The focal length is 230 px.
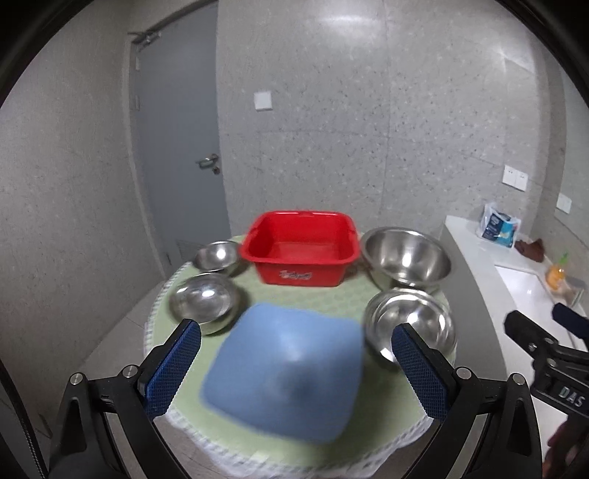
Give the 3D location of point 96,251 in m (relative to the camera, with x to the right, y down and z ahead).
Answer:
(-1.421, 0.001, 1.220)

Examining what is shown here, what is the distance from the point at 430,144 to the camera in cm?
74.1

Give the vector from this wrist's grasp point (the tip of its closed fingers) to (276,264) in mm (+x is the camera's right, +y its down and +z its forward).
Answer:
(-41, -4, 388)

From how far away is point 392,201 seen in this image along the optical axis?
0.917 metres

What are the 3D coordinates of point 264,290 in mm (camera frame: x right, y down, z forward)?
(-74, 94, 552)

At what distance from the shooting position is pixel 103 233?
1264mm

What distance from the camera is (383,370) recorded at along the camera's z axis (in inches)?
13.56

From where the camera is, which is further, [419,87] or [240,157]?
[240,157]

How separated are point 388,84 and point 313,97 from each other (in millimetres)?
314

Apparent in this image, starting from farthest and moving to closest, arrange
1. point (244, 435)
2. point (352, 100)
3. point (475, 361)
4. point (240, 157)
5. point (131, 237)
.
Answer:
point (131, 237) → point (240, 157) → point (352, 100) → point (475, 361) → point (244, 435)

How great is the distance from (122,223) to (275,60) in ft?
4.992

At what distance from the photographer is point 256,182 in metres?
1.104

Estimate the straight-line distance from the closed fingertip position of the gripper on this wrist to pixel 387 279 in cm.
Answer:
42.1

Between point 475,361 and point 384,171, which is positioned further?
point 384,171

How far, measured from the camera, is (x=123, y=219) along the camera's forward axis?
1.418 metres

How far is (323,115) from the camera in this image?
0.840 meters

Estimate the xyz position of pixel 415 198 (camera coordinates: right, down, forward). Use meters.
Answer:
(0.504, -0.219, 0.872)

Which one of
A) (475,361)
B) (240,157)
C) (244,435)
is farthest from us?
(240,157)

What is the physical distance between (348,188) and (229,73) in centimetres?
81.1

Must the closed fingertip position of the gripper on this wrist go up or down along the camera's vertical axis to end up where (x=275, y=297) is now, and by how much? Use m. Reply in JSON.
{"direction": "down", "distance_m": 0.072}

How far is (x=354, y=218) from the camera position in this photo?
1018mm

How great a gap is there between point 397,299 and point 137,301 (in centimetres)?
202.4

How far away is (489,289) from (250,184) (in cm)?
113.4

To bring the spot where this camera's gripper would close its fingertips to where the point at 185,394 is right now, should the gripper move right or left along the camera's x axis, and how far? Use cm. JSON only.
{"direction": "left", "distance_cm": 18.4}

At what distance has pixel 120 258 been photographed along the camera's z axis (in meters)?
1.443

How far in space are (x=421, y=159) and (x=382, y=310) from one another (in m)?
0.679

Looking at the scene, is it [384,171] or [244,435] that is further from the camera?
[384,171]
